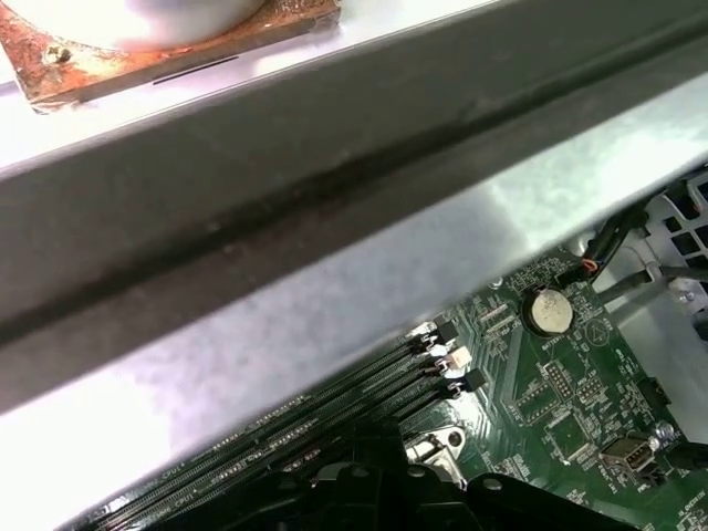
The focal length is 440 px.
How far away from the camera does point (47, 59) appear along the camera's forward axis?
0.635 ft

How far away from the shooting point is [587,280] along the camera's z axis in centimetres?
20.5

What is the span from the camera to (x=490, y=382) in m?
0.184

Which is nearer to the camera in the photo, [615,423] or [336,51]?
[615,423]

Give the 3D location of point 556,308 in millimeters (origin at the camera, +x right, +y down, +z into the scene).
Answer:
(90, 17, 192)

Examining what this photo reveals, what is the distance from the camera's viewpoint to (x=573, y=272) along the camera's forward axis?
0.198 meters

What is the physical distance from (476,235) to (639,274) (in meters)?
0.246

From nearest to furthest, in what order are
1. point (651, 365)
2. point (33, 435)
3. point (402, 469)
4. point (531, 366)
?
point (33, 435) < point (402, 469) < point (531, 366) < point (651, 365)

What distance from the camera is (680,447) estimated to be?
0.623 feet

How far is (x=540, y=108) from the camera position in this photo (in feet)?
0.111

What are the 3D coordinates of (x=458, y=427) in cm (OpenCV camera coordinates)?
(4.3, 6.3, 17.6)

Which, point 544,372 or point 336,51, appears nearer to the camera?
point 544,372

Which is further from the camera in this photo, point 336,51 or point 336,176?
point 336,51

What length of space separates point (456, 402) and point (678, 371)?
0.128m

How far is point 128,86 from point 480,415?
21.8 cm

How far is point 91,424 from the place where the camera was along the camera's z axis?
0.022m

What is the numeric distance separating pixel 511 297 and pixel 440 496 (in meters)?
0.122

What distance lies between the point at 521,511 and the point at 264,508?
0.165ft

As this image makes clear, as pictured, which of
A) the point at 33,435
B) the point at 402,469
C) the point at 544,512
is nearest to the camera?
the point at 33,435

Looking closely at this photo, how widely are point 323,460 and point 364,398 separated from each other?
0.089 ft

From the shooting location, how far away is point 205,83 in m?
0.217

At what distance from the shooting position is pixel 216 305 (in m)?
0.025

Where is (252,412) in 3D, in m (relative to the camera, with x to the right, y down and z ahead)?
(-0.006, 0.008, 0.025)
